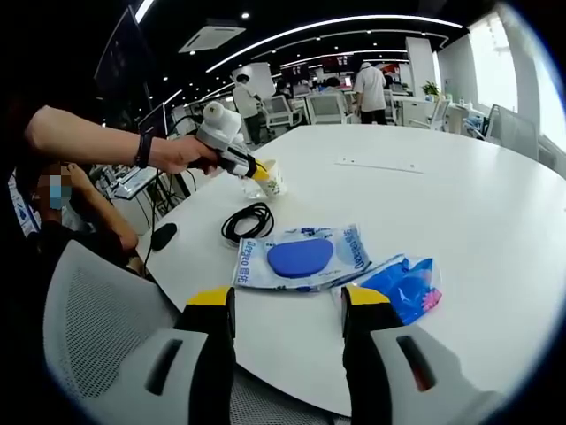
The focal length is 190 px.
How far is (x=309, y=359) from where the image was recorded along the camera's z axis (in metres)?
0.166

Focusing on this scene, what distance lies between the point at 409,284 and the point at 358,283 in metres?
0.071

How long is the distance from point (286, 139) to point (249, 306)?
2.917ft

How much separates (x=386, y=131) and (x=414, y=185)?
552 mm

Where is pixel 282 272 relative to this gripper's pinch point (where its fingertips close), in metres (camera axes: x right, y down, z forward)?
(-0.016, 0.040, 0.146)

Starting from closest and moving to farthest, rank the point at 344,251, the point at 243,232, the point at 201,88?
the point at 344,251
the point at 243,232
the point at 201,88

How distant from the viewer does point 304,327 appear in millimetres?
203

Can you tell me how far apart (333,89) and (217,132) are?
246.6 cm

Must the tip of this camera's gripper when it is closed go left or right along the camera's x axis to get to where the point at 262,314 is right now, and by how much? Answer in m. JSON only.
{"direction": "left", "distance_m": 0.044}

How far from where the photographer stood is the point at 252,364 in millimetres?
170

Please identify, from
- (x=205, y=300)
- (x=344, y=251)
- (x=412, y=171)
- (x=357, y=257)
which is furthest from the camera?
(x=412, y=171)

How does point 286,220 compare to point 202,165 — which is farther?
point 286,220

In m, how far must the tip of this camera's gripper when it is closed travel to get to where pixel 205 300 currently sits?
0.069

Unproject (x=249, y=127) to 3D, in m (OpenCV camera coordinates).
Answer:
(-0.663, -1.520, 3.180)

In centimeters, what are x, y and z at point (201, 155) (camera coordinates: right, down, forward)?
(-15.0, -9.6, 29.9)

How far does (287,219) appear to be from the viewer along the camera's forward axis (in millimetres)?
394

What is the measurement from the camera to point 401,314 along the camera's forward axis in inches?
6.76

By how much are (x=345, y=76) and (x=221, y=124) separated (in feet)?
10.408

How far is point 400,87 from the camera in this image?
3.648m

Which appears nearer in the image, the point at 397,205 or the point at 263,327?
the point at 263,327

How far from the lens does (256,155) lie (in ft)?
2.727

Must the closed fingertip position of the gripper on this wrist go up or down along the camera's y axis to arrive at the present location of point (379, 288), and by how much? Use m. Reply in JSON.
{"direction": "down", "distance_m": 0.047}

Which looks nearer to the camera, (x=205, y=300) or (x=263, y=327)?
(x=205, y=300)

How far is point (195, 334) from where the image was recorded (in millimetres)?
59

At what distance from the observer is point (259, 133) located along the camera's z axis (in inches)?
127.68

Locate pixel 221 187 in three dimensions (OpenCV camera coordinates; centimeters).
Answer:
(-22.5, -7.8, 62.6)

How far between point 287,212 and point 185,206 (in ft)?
1.251
